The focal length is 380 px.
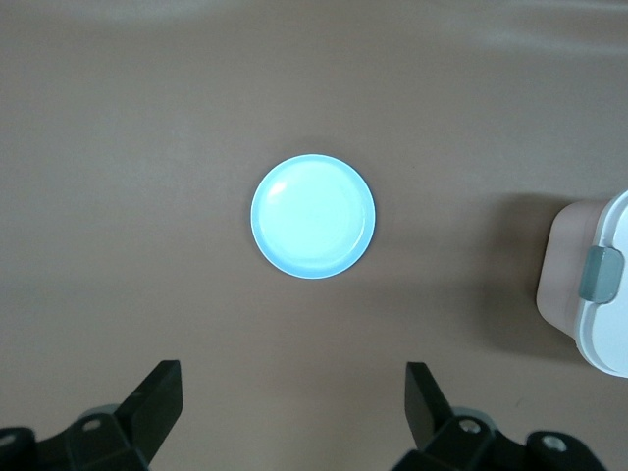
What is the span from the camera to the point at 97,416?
0.11 meters

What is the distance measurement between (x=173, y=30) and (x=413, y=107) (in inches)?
14.75

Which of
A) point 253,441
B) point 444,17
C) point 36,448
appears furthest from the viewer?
point 253,441

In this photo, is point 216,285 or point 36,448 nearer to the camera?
point 36,448

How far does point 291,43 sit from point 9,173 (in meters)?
0.47

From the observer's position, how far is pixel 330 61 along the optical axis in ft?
1.85

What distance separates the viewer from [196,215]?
23.03 inches

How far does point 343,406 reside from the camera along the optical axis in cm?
61.7

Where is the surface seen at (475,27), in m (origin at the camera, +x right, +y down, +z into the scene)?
(0.235, -0.314, 0.559)

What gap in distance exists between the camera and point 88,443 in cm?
9.7

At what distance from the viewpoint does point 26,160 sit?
57.5 cm

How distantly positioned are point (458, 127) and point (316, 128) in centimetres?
21.6

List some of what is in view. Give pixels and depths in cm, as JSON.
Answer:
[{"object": "table", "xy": [291, 368], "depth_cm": 61.0}]

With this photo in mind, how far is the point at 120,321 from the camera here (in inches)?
23.67

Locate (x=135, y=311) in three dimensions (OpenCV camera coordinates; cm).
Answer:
(-28.7, 11.4, 60.0)

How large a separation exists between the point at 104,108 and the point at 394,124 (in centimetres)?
43.8

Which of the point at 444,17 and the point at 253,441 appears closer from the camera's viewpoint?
the point at 444,17

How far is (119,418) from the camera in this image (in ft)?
0.38
